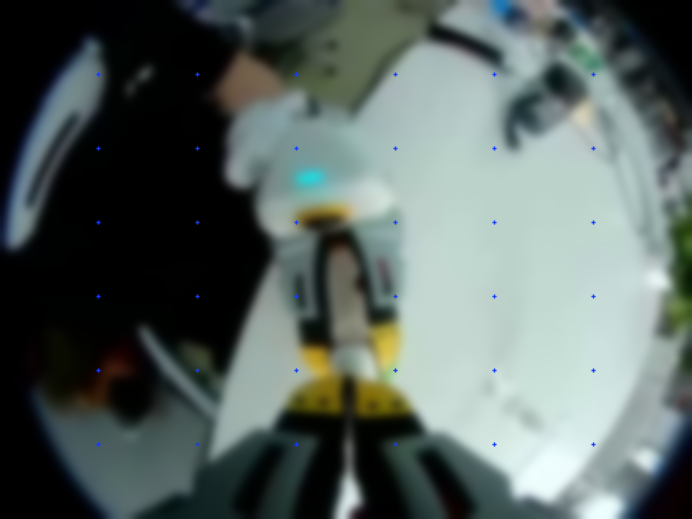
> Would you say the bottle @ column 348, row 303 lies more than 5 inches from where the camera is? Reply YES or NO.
YES.
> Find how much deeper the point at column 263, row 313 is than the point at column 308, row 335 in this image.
About 2.7 inches.
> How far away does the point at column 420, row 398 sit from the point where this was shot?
About 9.0 inches.
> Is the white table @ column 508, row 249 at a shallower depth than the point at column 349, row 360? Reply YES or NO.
NO.
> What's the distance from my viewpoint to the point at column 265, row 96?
About 8.1 inches.
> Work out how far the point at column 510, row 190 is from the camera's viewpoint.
About 9.0 inches.
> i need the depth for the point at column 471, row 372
About 9.0 inches.
